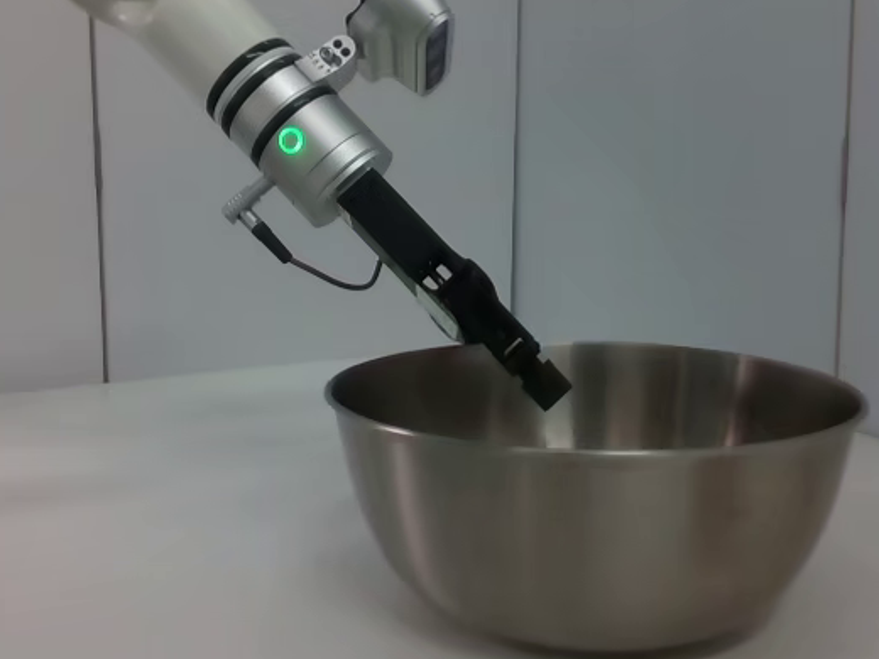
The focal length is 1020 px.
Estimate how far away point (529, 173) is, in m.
0.998
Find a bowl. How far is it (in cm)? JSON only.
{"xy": [646, 516], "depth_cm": 34.2}
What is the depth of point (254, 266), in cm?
88.6
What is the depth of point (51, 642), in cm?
40.6
